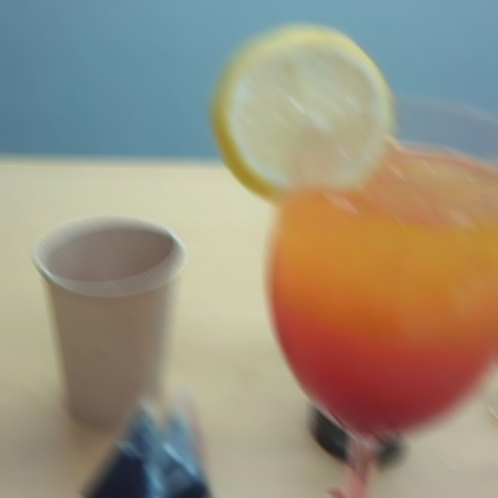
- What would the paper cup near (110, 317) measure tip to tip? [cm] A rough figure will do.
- Roughly 11 cm.
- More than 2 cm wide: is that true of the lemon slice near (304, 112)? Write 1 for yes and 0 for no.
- 1
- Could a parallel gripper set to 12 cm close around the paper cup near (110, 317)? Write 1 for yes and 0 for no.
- 1
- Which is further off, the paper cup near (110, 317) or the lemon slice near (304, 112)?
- It would be the paper cup.
